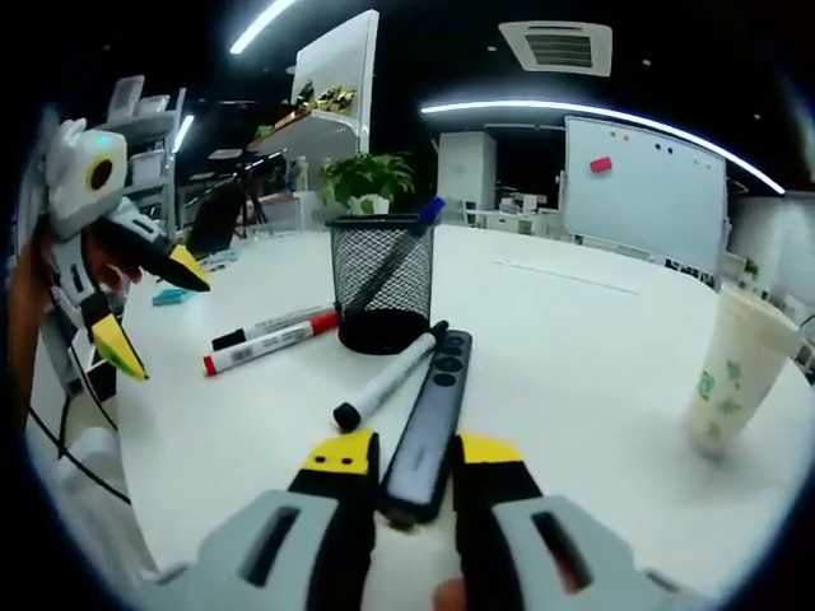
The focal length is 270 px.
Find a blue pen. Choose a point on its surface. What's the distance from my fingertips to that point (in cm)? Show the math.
Where the fingertips would meet: pixel (441, 415), depth ≈ 12.8 cm
Blue pen: pixel (403, 245), depth ≈ 17.0 cm
Ahead = object depth − fingertip depth = 17.0 − 12.8 = 4.2 cm
Right of the fingertips ≈ -2.2 cm
Down from the fingertips ≈ -9.5 cm
Total distance = √(ahead² + right² + down²) = √(4.2² + (-2.2)² + (-9.5)²) = 10.6 cm
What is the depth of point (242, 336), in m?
0.195
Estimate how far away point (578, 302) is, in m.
0.314
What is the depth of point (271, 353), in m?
0.192
